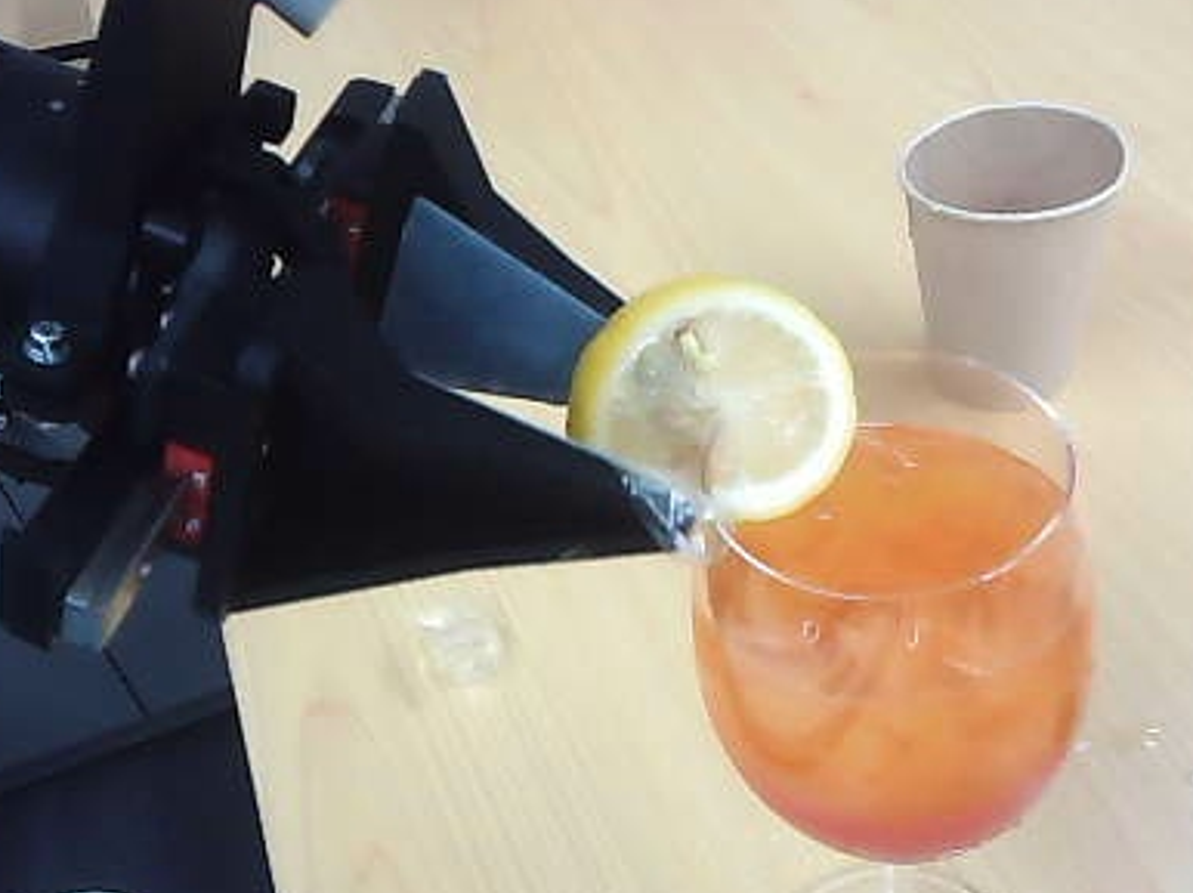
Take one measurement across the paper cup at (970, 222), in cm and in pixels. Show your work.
Actual size ≈ 6.5 cm
Edge pixels: (905, 202), (1088, 259)
Size in pixels = √((1088 − 905)² + (259 − 202)²) = 192 px
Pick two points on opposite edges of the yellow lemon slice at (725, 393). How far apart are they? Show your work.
Actual size ≈ 4.9 cm
Edge pixels: (608, 322), (843, 465)
Size in pixels = √((843 − 608)² + (465 − 322)²) = 275 px
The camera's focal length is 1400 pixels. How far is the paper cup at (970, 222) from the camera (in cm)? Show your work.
Distance = focal length × actual size ÷ size in pixels = 1400 × 6.5 ÷ 192 = 47.4 cm
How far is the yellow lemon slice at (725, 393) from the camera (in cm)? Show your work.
Distance = focal length × actual size ÷ size in pixels = 1400 × 4.9 ÷ 275 = 24.9 cm
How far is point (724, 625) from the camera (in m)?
0.25
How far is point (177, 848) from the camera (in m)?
1.33
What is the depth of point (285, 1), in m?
0.19
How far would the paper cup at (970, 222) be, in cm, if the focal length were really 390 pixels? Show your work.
Distance = focal length × actual size ÷ size in pixels = 390 × 6.5 ÷ 192 = 13.2 cm
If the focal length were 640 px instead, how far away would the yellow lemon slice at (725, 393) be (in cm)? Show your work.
Distance = focal length × actual size ÷ size in pixels = 640 × 4.9 ÷ 275 = 11.4 cm
